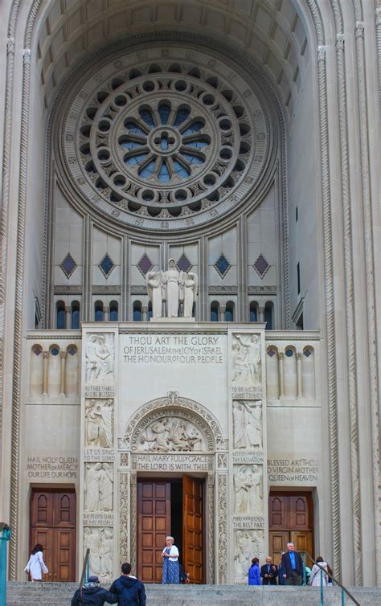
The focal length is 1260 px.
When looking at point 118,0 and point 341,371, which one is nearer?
point 341,371

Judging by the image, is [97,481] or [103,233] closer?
[97,481]

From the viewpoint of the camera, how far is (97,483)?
1120 inches

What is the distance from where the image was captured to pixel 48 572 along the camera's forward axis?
1134 inches

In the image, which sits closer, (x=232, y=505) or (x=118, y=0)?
(x=232, y=505)

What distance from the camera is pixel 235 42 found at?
35.9m

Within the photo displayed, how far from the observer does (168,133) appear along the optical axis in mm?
36375

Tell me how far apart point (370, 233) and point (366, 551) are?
7.18 metres

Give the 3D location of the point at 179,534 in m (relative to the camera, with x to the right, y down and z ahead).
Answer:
(-0.29, 6.19, 33.84)

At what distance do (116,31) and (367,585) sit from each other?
56.3ft

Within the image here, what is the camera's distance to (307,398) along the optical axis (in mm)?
29641

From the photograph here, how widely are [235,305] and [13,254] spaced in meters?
7.91

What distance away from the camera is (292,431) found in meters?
29.4

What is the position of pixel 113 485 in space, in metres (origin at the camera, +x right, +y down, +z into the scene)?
(-1.73, 4.10, 28.45)

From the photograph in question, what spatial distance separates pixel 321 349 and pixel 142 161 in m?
9.31

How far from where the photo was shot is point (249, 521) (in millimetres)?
28234

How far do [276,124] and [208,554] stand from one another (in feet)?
44.2

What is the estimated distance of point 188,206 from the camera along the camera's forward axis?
35.8 metres

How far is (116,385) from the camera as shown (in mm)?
29109

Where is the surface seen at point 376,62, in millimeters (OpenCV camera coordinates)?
(4425, -5725, 30062)

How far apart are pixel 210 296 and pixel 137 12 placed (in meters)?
8.19
